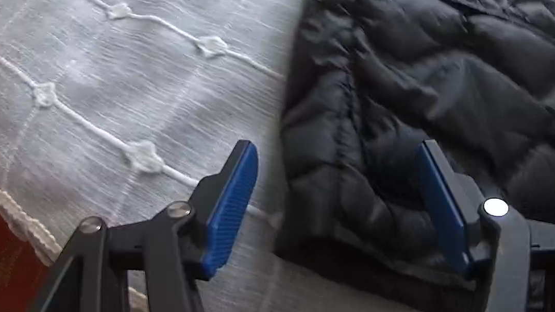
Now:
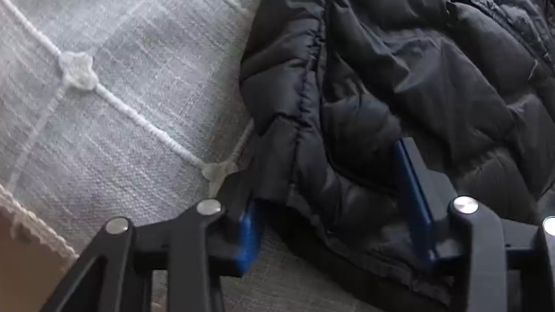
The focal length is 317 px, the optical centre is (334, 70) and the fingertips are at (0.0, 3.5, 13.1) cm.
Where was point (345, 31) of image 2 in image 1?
[371, 75]
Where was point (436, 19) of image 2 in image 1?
[455, 40]
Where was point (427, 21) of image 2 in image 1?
[446, 44]
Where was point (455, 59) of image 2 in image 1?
[481, 73]
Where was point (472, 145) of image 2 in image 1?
[513, 148]
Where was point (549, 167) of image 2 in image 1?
out of view
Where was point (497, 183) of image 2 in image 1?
[543, 178]
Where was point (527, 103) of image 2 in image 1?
out of view
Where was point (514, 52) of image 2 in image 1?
[537, 50]
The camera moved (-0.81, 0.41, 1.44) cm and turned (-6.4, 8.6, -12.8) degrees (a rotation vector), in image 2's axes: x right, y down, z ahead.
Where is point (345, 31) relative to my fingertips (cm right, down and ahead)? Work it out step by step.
Same point in image 1: (371, 75)
Lens distortion: small
Corrected for the turn = (371, 75) rotated by (6.4, -8.6, 12.8) degrees = (326, 43)
Parallax in x = 326 - 345 = -19 px
Pixels from centre = 326 - 334 = -8 px
Depth = (focal length * move right - pixels from centre * move ahead) / parallax = (317 * (-0.81) - (-8) * 1.44) / (-19) = (-256.77 - (-11.52)) / (-19) = -245.25 / (-19) = 12.9 cm
Right of the camera = (x - centre x) * depth / focal length = (345 - 334) * 12.9 / 317 = 0.4 cm
Down from the camera = (y - centre y) * depth / focal length = (31 - 70) * 12.9 / 317 = -1.6 cm
From the fingertips = (right, down, depth) - fingertips = (0.4, -1.6, 12.9) - (0.0, 3.5, 13.1) = (0.4, -5.1, -0.2) cm
Would closing now pinch that exact spot? no
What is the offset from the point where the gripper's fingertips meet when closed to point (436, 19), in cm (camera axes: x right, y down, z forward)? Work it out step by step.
Same point in image 1: (455, 40)
Lens distortion: too large to triangulate
Depth ≈ 17.0 cm
Right of the camera ≈ 5.8 cm
Down from the camera ≈ -2.9 cm
From the fingertips = (right, down, depth) - fingertips = (5.8, -2.9, 17.0) - (0.0, 3.5, 13.1) = (5.8, -6.4, 3.9) cm
Would closing now pinch that exact spot? no
